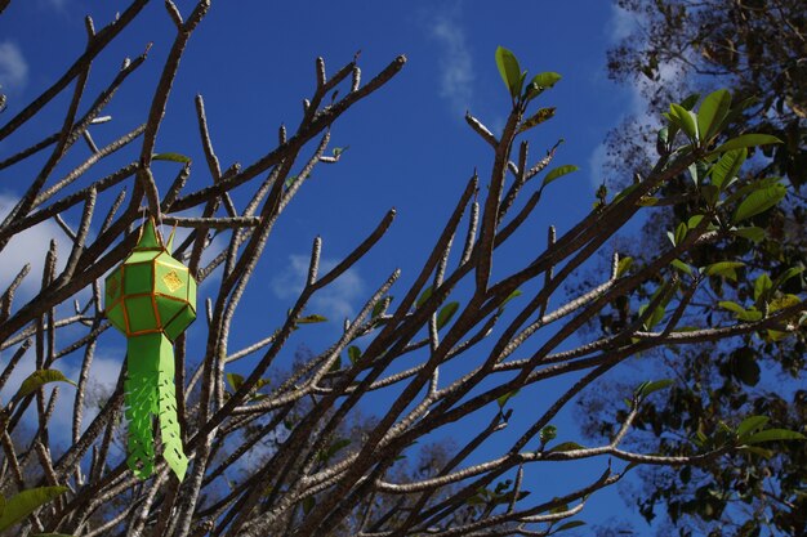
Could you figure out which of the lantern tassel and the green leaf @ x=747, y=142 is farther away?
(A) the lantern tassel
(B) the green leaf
B
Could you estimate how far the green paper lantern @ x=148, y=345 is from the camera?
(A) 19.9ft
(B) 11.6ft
B
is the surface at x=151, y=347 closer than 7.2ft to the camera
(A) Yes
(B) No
B
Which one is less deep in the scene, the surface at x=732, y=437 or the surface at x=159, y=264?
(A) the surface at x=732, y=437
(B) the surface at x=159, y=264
B
